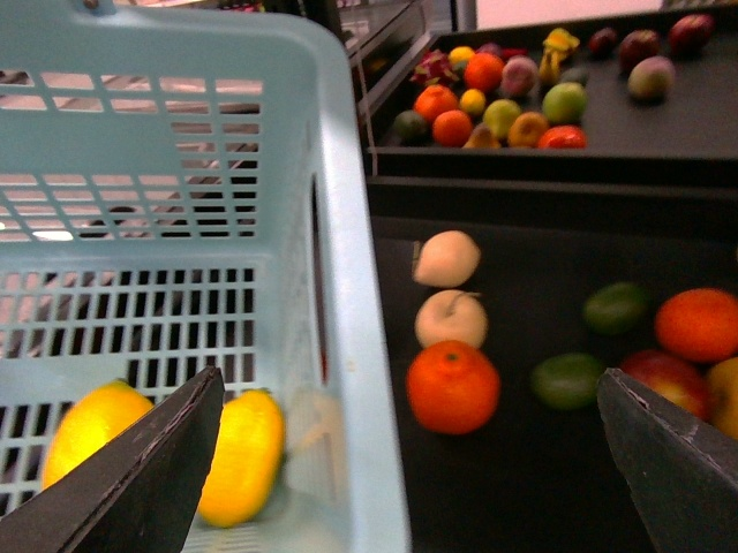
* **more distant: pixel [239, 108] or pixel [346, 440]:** pixel [239, 108]
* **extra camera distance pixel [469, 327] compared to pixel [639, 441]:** 47.6 cm
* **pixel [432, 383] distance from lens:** 47.0 cm
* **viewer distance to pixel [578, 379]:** 48.8 cm
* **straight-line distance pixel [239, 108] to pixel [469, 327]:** 38.8 cm
